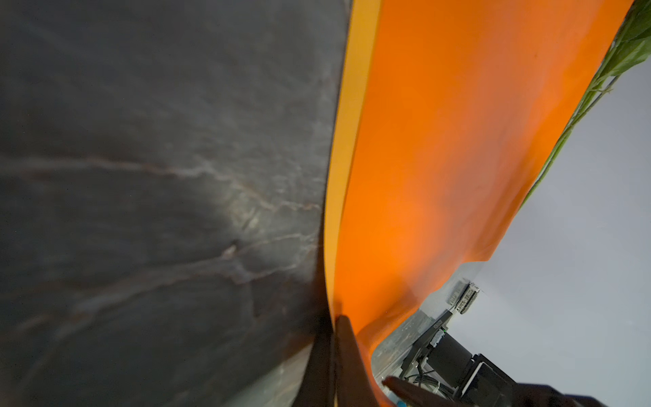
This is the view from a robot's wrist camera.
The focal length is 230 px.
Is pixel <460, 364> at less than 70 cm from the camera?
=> yep
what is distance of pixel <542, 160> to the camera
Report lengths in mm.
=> Depth: 229 mm.
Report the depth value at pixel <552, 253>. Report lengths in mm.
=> Looks like 540 mm.
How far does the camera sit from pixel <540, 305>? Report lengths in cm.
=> Its depth is about 55.3 cm.
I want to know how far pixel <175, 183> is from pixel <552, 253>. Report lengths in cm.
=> 75.7 cm
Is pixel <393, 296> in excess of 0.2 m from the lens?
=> nope
